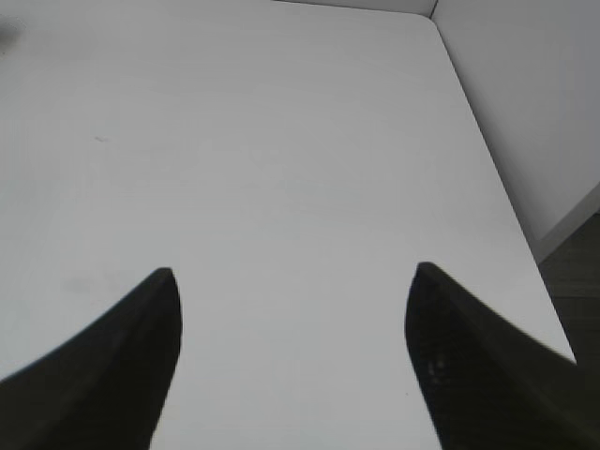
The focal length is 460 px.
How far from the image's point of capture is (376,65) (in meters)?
0.579

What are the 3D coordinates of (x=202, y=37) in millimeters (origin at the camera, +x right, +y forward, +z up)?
(-121, 564, 209)

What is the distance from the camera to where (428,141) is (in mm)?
506

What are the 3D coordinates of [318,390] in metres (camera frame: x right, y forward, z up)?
(0.011, 0.327, -0.129)

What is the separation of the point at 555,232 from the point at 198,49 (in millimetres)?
439

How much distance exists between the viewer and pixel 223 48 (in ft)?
1.823

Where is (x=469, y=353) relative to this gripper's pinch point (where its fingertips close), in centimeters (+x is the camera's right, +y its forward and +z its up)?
(3.3, -3.3, -0.2)

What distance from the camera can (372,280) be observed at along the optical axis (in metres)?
0.388

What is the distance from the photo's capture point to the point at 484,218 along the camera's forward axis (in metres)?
0.448

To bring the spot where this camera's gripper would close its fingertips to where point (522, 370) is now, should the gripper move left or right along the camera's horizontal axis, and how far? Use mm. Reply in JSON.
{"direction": "right", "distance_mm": 36}

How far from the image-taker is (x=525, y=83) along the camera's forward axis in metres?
0.496

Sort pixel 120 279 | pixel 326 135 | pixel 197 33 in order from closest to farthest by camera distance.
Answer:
pixel 120 279
pixel 326 135
pixel 197 33

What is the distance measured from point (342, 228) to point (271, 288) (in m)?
0.090

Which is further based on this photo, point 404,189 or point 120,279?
point 404,189

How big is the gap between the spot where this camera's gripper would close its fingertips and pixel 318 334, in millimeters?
243

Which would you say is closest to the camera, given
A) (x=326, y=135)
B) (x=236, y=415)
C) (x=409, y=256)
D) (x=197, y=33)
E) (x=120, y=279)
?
(x=236, y=415)

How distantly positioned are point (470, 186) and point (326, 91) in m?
0.193

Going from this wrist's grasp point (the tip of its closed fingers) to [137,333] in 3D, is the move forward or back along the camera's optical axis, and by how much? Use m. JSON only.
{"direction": "back", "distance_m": 0.032}

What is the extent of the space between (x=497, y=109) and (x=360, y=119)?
166mm

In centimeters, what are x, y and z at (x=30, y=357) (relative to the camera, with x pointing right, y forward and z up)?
(-18.4, 31.4, -10.1)

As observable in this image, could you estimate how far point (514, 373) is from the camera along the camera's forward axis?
7.3 centimetres

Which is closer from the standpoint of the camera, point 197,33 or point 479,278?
point 479,278

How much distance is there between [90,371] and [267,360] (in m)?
0.276

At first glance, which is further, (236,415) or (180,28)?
(180,28)

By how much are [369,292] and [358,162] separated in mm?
146

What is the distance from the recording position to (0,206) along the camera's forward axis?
383 millimetres

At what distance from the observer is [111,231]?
38.3cm
